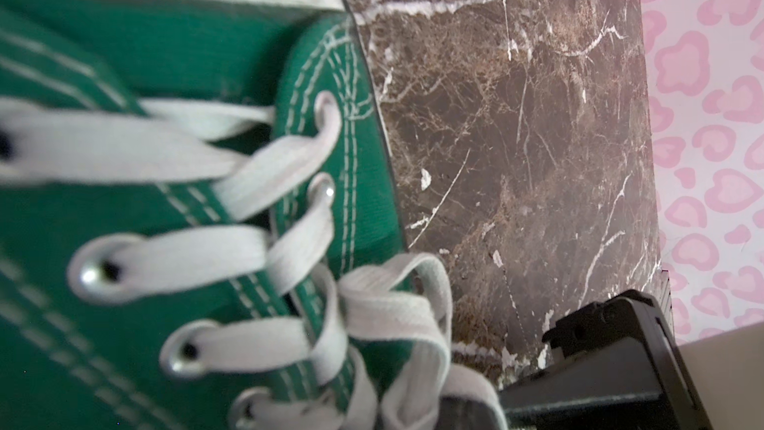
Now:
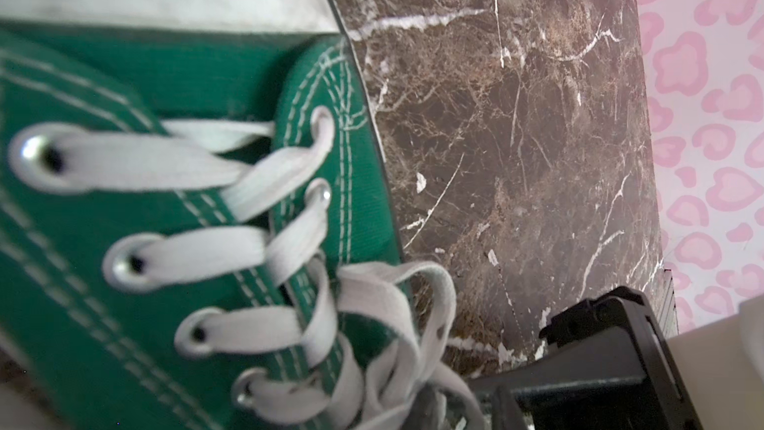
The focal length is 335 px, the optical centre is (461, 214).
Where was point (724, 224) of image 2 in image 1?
[722, 226]
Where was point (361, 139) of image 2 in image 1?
[367, 131]
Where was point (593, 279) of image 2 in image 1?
[595, 280]
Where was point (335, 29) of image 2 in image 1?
[340, 6]
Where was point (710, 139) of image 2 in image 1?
[710, 140]
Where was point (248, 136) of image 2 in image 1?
[243, 122]
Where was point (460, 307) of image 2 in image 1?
[463, 311]
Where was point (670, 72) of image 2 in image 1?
[671, 71]
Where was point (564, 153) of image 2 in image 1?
[569, 151]
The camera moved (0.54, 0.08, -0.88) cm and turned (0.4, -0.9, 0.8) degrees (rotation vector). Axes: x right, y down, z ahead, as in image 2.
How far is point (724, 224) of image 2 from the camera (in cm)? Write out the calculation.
Match in image 1: (722, 226)
Lens distortion: small
With the camera's turn undone = (722, 226) rotated by (-0.4, 0.9, -0.8) degrees = (731, 225)
Disparity in x = 731 - 724 = 7 px, too small to triangulate
Depth ≈ 59.0 cm
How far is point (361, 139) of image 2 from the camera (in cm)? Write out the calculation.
Match in image 1: (367, 131)
Lens distortion: small
With the camera's turn undone = (367, 131) rotated by (-0.4, 0.9, -0.8) degrees = (372, 135)
Disparity in x = 372 - 361 = 11 px
Pixels from centre = 372 - 461 = -89 px
Depth = (focal length · move right - pixels from centre · move ahead) / disparity = (335 · 0.54 - (-89) · (-0.88)) / 11 = (180.9 - 78.32) / 11 = 102.58 / 11 = 9.3 cm
